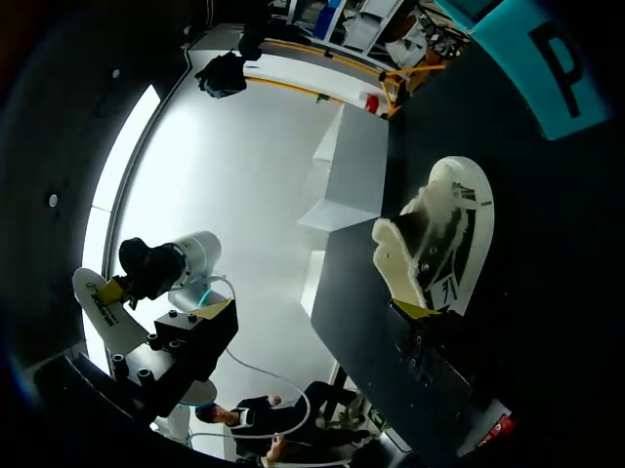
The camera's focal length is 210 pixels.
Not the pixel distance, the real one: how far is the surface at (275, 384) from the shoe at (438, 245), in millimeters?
~2041 mm
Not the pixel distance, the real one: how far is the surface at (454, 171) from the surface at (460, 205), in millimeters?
~43 mm
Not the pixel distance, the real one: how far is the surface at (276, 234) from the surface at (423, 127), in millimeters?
~1411 mm
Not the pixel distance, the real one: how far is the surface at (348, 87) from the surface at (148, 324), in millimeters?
~3094 mm
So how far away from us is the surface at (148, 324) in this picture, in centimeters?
~127.3 cm
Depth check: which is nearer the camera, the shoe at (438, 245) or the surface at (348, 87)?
the shoe at (438, 245)
